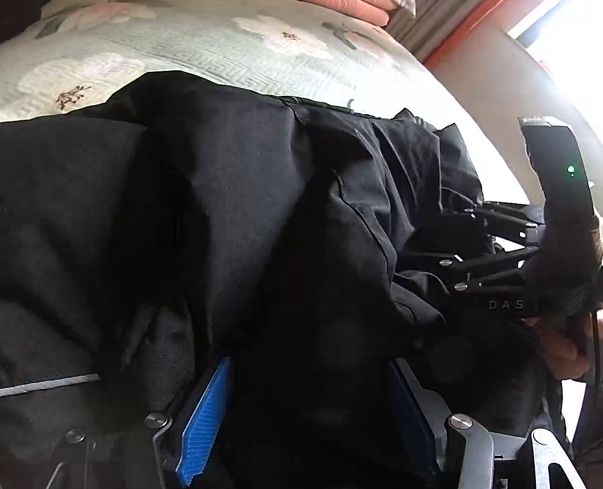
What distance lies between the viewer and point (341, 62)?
0.508m

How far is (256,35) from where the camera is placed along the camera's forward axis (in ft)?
1.387

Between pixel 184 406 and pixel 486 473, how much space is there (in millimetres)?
87

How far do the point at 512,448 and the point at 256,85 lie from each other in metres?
0.391

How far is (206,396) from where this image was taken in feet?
0.278

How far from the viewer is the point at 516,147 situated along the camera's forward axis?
44.52 inches

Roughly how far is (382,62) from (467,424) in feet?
2.661

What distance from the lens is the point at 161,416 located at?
69mm

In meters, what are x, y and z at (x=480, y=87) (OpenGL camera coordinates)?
(0.912, 0.866, -1.197)

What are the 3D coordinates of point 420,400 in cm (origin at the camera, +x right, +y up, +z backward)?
(3.8, -4.8, -7.9)

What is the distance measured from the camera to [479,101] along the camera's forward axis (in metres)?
1.228

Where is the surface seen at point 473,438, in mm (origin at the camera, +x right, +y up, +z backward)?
(45, -49, -55)

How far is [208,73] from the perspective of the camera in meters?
0.301

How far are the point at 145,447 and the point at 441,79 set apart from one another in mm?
1842

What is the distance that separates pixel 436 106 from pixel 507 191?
0.286m

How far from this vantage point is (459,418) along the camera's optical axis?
0.065 metres

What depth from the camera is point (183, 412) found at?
0.241ft
